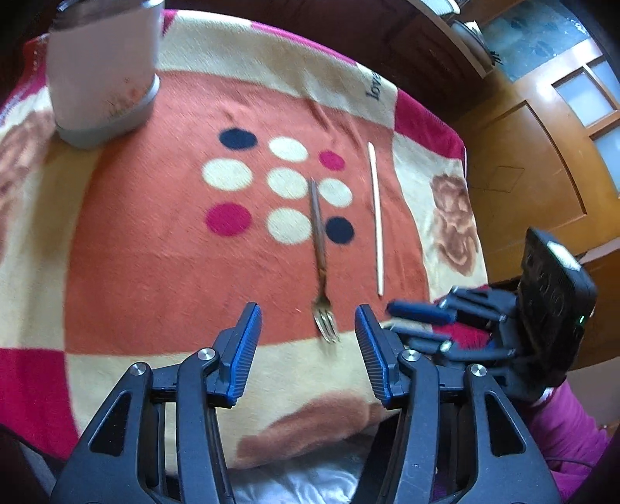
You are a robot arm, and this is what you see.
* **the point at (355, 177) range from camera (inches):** 10.0
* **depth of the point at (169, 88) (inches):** 6.5
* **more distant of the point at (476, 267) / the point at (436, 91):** point at (436, 91)
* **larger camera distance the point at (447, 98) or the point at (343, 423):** point at (447, 98)
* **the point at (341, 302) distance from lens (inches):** 7.8
